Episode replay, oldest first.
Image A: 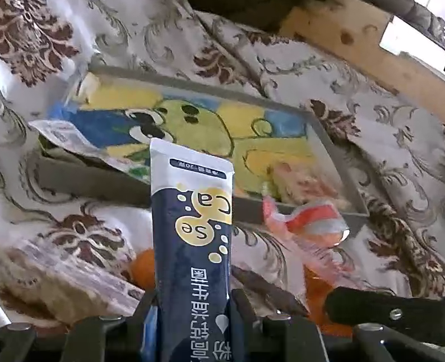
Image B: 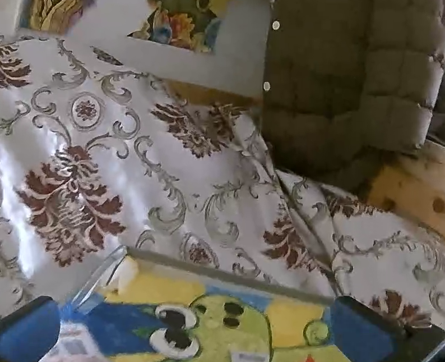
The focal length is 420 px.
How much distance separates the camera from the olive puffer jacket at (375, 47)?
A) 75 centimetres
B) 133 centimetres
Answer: A)
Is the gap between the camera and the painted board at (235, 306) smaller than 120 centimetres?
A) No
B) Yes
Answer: B)
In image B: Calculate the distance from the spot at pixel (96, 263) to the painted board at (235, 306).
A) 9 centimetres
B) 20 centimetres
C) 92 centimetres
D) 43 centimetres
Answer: B)
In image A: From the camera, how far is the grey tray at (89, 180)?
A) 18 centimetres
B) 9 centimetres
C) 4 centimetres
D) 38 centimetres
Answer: D)
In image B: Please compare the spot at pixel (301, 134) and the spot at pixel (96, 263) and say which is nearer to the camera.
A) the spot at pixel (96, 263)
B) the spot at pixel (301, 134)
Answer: A)
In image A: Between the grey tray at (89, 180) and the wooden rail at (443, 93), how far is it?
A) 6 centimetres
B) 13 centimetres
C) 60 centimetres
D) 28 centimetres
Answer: C)
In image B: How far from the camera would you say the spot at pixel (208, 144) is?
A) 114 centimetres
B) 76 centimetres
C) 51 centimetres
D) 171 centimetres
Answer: B)
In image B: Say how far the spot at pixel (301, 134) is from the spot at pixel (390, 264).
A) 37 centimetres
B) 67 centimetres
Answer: A)
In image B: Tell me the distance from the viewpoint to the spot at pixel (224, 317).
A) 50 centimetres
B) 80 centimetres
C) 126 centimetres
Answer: A)
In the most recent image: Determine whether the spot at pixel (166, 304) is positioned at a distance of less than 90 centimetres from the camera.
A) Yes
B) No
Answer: A)
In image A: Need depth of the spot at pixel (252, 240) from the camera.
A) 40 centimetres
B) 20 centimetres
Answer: A)
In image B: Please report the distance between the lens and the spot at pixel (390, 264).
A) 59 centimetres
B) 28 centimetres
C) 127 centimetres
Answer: A)
